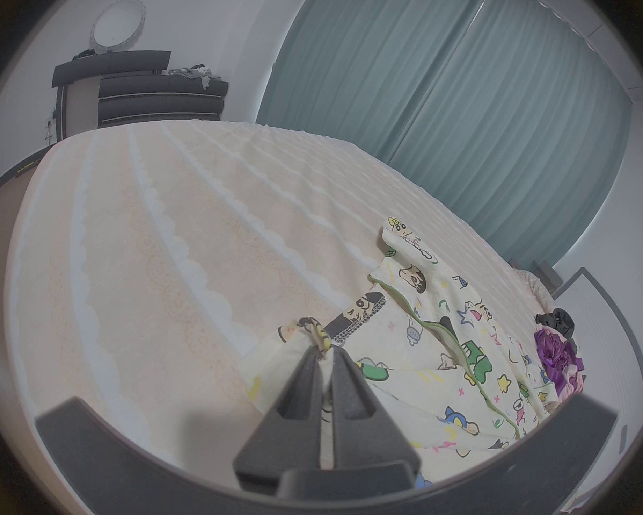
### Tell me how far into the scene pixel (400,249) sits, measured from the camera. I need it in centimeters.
21.3

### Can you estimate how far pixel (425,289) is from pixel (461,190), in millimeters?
1375

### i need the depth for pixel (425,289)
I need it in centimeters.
20.0

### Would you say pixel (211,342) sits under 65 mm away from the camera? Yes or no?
no

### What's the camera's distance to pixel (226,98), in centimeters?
130.3

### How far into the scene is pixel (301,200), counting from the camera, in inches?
9.4

